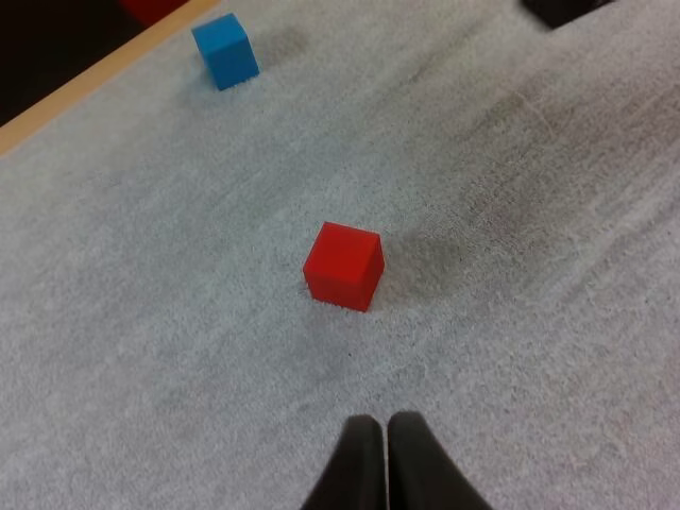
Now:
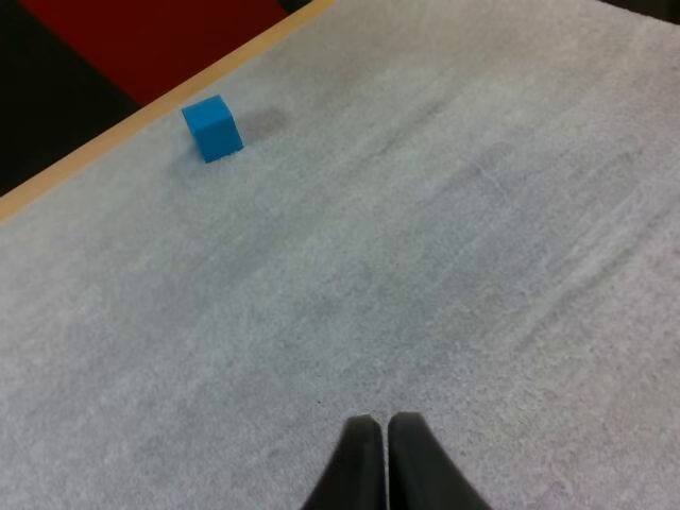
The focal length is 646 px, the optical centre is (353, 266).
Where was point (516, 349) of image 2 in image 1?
[564, 299]
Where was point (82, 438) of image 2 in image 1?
[100, 389]
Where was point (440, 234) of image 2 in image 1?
[478, 172]
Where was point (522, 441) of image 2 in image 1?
[571, 399]
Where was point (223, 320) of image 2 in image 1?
[245, 265]
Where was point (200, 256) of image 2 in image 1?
[217, 195]
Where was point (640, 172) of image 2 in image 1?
out of view
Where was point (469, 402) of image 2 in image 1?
[512, 356]
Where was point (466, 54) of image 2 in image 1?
out of view
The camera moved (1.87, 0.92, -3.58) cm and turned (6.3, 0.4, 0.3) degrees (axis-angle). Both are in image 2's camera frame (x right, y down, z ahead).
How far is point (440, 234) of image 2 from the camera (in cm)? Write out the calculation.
Same point in image 1: (478, 172)
Lens distortion: small
Without the rotation = (478, 172) rotated by (-6.3, -0.4, -0.3) degrees = (472, 243)
Parallax in x = 472 - 440 = 32 px
Pixels from centre = 472 - 353 = 119 px
Depth = (focal length * move right - pixels from centre * move ahead) / parallax = (646 * 1.87 - 119 * (-3.58)) / 32 = (1208.02 - (-426.02)) / 32 = 1634.04 / 32 = 51.1 cm
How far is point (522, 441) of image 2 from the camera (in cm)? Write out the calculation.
Same point in image 1: (571, 399)
Lens distortion: small
Without the rotation = (571, 399) rotated by (-6.3, -0.4, -0.3) degrees = (573, 473)
Parallax in x = 573 - 522 = 51 px
Pixels from centre = 573 - 353 = 220 px
Depth = (focal length * move right - pixels from centre * move ahead) / parallax = (646 * 1.87 - 220 * (-3.58)) / 51 = (1208.02 - (-787.6)) / 51 = 1995.62 / 51 = 39.1 cm
